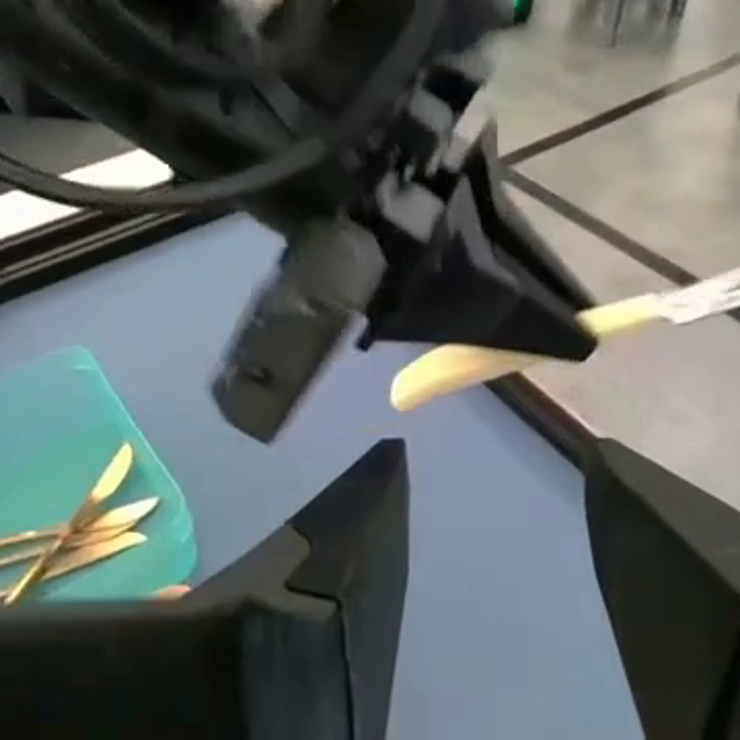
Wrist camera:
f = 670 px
<question>remaining end effector advance to the handle near [457, 366]?</question>
<answer>Approx. 12.9 cm</answer>
<question>remaining end effector advance to the gold utensil near [109, 482]?</question>
<answer>Approx. 31.9 cm</answer>
<question>Could you work out how far sideways the hand needs to shift to line up with the gold utensil near [109, 482]?</question>
<answer>Left 23.7 cm</answer>
